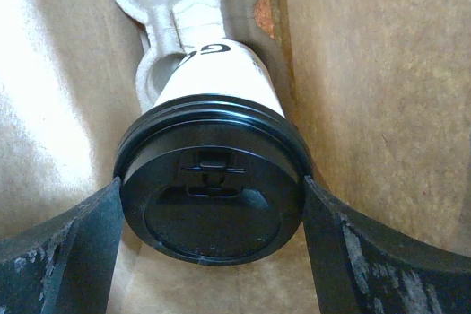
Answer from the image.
Query: How wide does the hand have to open to take the black lid @ <212, 167>?
Result: 0.075m
